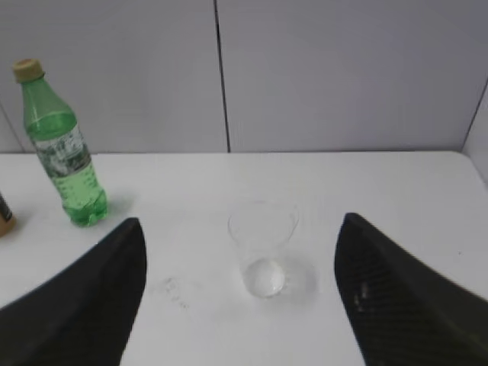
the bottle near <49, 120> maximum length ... 23.5 cm
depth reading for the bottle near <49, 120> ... 45.4 cm
